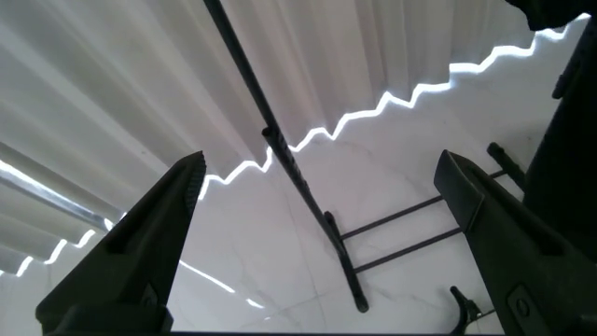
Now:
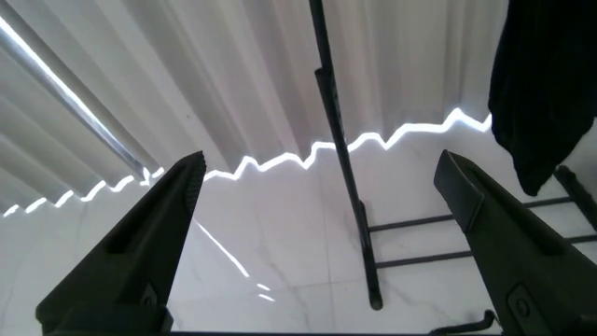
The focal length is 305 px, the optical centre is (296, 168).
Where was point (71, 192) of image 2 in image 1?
[30, 258]
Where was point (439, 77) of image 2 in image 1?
[367, 70]
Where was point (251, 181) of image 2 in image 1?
[217, 198]
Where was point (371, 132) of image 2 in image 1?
[317, 127]
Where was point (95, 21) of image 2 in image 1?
[14, 89]
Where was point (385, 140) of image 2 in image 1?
[331, 132]
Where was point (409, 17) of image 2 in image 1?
[328, 25]
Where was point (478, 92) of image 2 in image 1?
[402, 77]
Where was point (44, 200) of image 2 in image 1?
[2, 272]
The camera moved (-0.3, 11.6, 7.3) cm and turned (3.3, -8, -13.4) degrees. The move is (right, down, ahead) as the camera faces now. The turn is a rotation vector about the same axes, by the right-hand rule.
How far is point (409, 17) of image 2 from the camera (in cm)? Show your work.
Same point in image 1: (328, 25)
Lens distortion: small
With the camera's turn undone = (328, 25) rotated by (-3.3, 8, 13.4) degrees = (401, 58)
Parallax in y = 58 - 17 = 41 px
Pixels from centre = 58 - 168 = -110 px
Depth = (focal length * move down - pixels from centre * move ahead) / parallax = (305 * 11.6 - (-110) * 7.3) / 41 = (3538 - (-803)) / 41 = 4341 / 41 = 105.9 cm
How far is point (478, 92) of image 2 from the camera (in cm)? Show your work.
Same point in image 1: (402, 77)
Lens distortion: small
With the camera's turn undone = (402, 77) rotated by (-3.3, 8, 13.4) degrees = (468, 124)
Parallax in y = 124 - 92 = 32 px
Pixels from centre = 124 - 168 = -44 px
Depth = (focal length * move down - pixels from centre * move ahead) / parallax = (305 * 11.6 - (-44) * 7.3) / 32 = (3538 - (-321.2)) / 32 = 3859.2 / 32 = 120.6 cm
